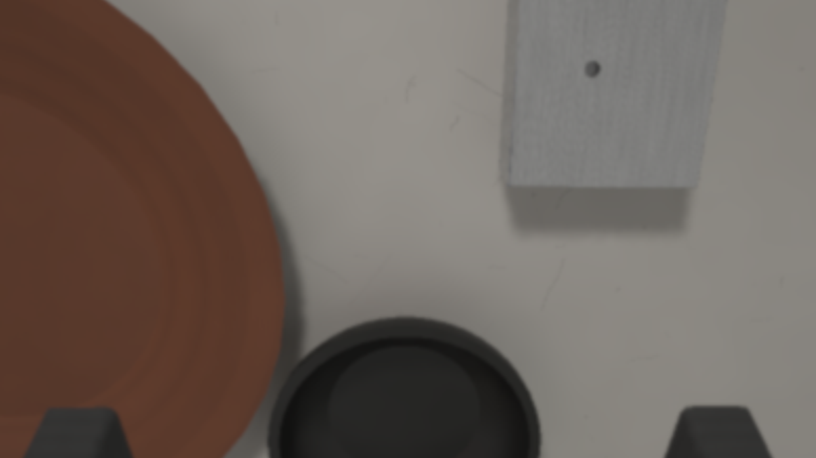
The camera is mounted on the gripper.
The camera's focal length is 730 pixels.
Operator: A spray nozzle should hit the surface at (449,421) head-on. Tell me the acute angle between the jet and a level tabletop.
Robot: 90°
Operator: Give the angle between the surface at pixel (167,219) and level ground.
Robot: 17°
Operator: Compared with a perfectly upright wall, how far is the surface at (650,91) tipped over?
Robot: 90°
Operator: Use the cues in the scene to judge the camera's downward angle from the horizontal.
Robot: 71°
